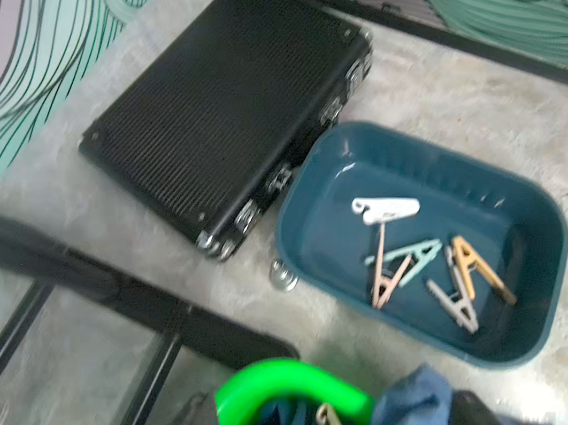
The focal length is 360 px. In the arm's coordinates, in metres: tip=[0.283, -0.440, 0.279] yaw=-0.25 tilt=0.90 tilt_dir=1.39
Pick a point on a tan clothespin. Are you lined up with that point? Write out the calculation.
Tan clothespin: at (467, 259)
Where the gripper would land if lowered straight down: (352, 385)
Error right in the picture: about 0.113 m
Error up in the picture: about 0.102 m
Picture right, in the arm's axes = (cos(yaw), sin(yaw)) = (cos(-0.25), sin(-0.25)) = (0.969, -0.247)
Picture up, in the arm's axes = (-sin(yaw), cos(yaw)) = (0.247, 0.969)
Move = error right * picture right + error up * picture up = 0.113 * (0.969, -0.247) + 0.102 * (0.247, 0.969) = (0.135, 0.071) m
Goal = tip + move = (0.283, -0.440) + (0.135, 0.071) = (0.418, -0.369) m
Distance to move = sqrt(0.135^2 + 0.071^2) = 0.153 m
Lined up (within 0.02 m)? 0.153 >= 0.02, so no
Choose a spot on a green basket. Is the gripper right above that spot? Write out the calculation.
Green basket: at (281, 377)
Where the gripper would land if lowered straight down: (352, 385)
Error right in the picture: about -0.051 m
Error up in the picture: about 0.005 m
Picture right, in the arm's axes = (cos(yaw), sin(yaw)) = (cos(-0.25), sin(-0.25)) = (0.969, -0.247)
Picture up, in the arm's axes = (-sin(yaw), cos(yaw)) = (0.247, 0.969)
Move = error right * picture right + error up * picture up = -0.051 * (0.969, -0.247) + 0.005 * (0.247, 0.969) = (-0.048, 0.017) m
Goal = tip + move = (0.283, -0.440) + (-0.048, 0.017) = (0.235, -0.423) m
Distance to move = sqrt((-0.048)^2 + 0.017^2) = 0.051 m
Lined up (within 0.02 m)? 0.051 >= 0.02, so no
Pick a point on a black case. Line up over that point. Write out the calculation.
Black case: at (206, 132)
Where the gripper would land if lowered straight down: (352, 385)
Error right in the picture: about -0.148 m
Error up in the picture: about 0.224 m
Picture right, in the arm's axes = (cos(yaw), sin(yaw)) = (cos(-0.25), sin(-0.25)) = (0.969, -0.247)
Picture up, in the arm's axes = (-sin(yaw), cos(yaw)) = (0.247, 0.969)
Move = error right * picture right + error up * picture up = -0.148 * (0.969, -0.247) + 0.224 * (0.247, 0.969) = (-0.088, 0.254) m
Goal = tip + move = (0.283, -0.440) + (-0.088, 0.254) = (0.195, -0.186) m
Distance to move = sqrt((-0.088)^2 + 0.254^2) = 0.269 m
Lined up already (within 0.02 m)? 0.269 >= 0.02, so no
